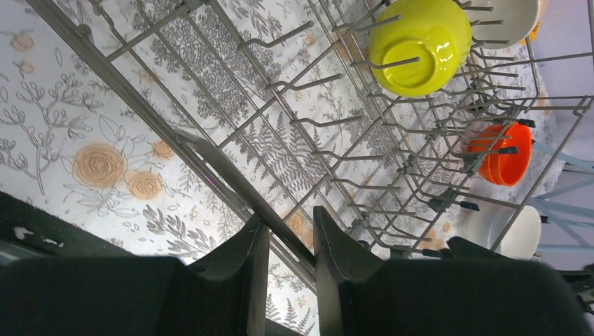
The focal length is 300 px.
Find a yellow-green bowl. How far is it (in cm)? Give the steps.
Position in the image: (429, 35)
Opposite edges: (369, 48), (469, 48)
Size in the image = 469 - 369 = 100 px
True size ≈ 10.7 cm
Distance from the camera = focal length × true size / size in the image = 300 × 10.7 / 100 = 32.1 cm
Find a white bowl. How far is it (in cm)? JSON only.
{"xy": [485, 222], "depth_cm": 52.7}
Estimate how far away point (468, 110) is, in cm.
53.2
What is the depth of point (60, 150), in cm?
25.0
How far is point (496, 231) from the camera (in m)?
0.506
